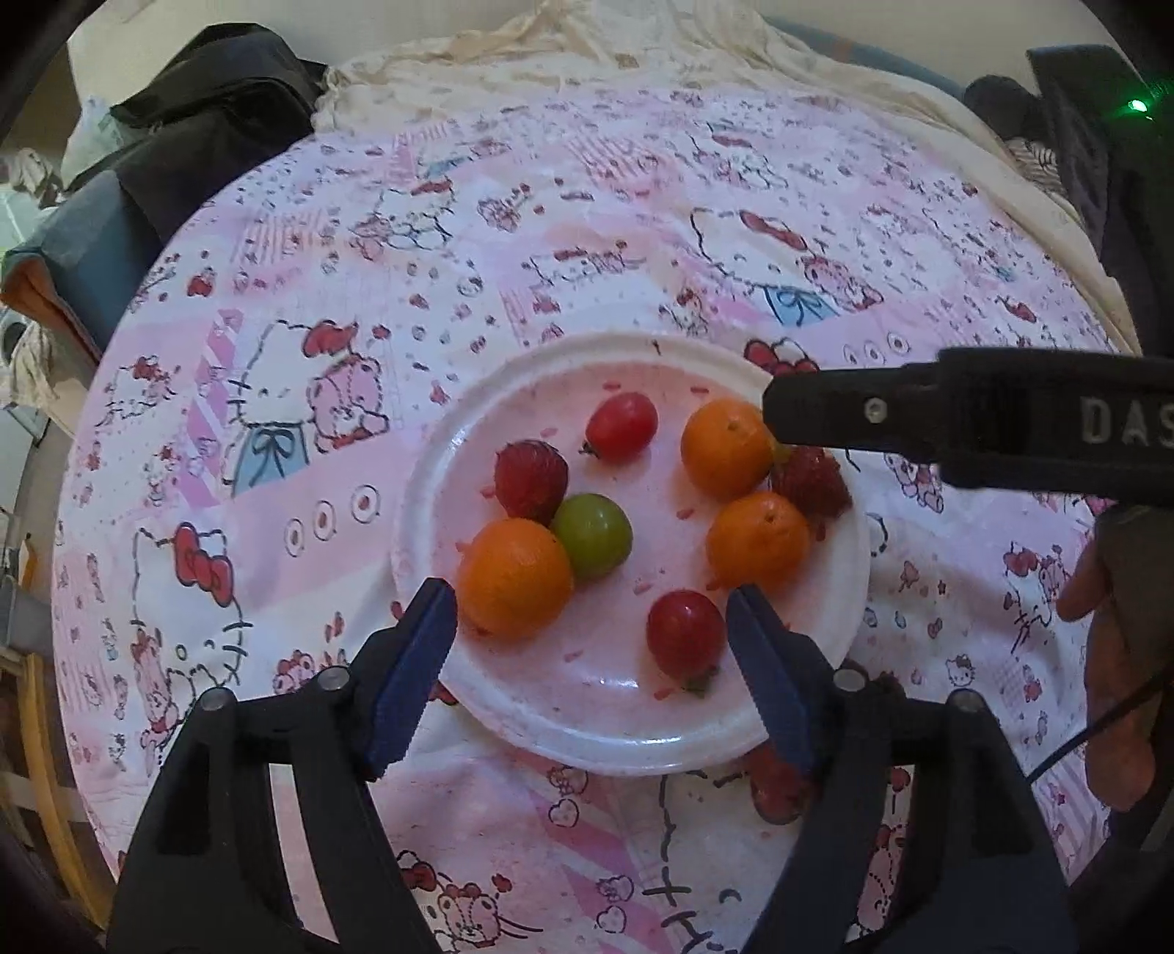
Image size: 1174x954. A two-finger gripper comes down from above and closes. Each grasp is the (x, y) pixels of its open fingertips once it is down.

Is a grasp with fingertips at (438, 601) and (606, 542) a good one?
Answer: No

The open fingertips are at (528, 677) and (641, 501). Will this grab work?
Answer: No

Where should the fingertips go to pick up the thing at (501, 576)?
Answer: [[442, 575], [642, 530]]

